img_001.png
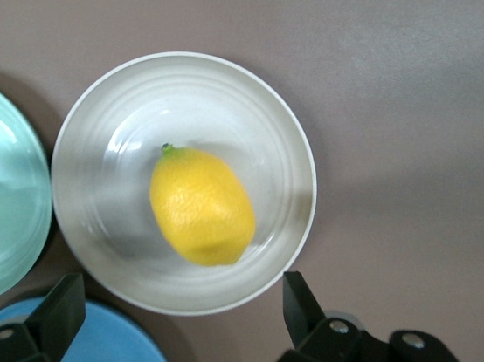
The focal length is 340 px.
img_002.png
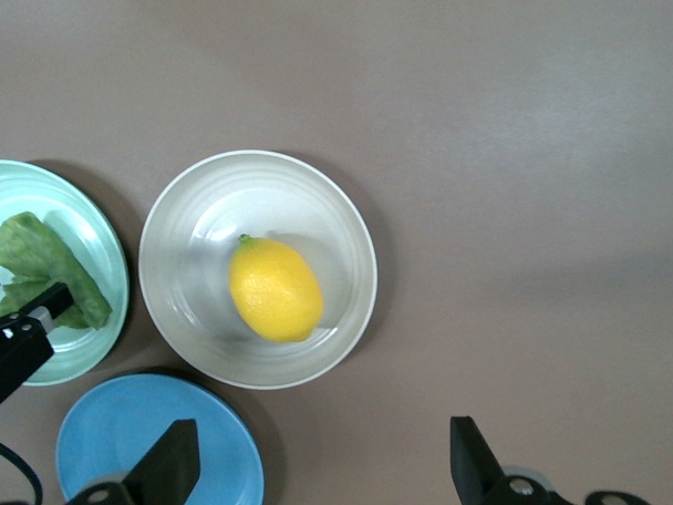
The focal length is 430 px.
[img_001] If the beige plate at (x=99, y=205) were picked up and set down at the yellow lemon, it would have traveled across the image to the right.
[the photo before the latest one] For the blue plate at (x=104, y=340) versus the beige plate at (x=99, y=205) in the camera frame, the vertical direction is down.
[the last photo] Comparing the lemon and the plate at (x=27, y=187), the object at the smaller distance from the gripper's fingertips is the lemon.
